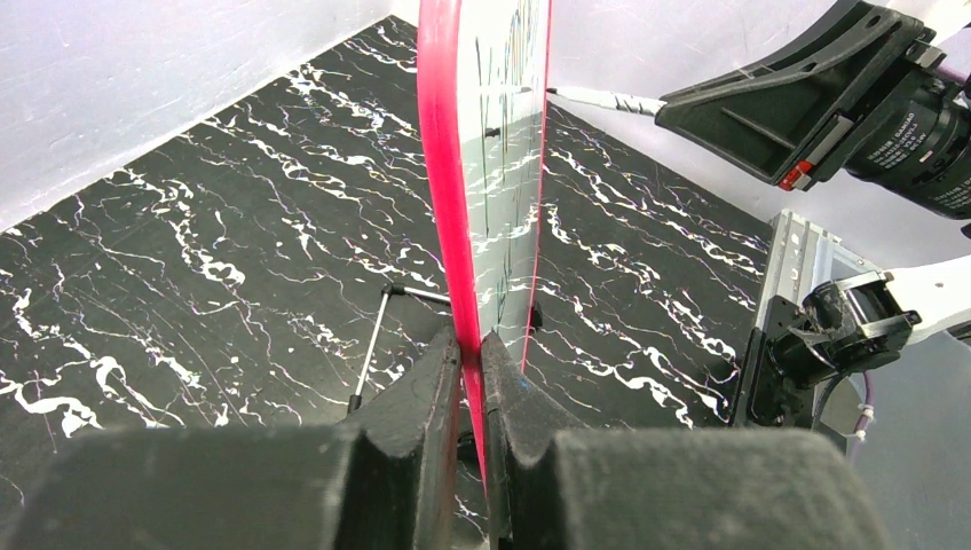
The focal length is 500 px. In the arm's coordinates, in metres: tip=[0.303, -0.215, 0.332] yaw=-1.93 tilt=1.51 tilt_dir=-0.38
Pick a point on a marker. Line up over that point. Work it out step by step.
Marker: at (641, 105)
Where the gripper would land: (468, 338)
Error right in the picture ~ 0.114 m
Error up in the picture ~ 0.194 m
Picture right, in the arm's axes = (cos(yaw), sin(yaw)) = (cos(-1.93), sin(-1.93)) = (-0.352, -0.936)
Picture up, in the arm's axes = (-sin(yaw), cos(yaw)) = (0.936, -0.352)
Move = error right * picture right + error up * picture up = 0.114 * (-0.352, -0.936) + 0.194 * (0.936, -0.352) = (0.141, -0.175) m
Goal = tip + move = (0.303, -0.215) + (0.141, -0.175) = (0.444, -0.390) m
Length of the move = sqrt(0.141**2 + (-0.175)**2) = 0.225 m
Lined up before the move (within 0.02 m)? 0.225 >= 0.02, so no
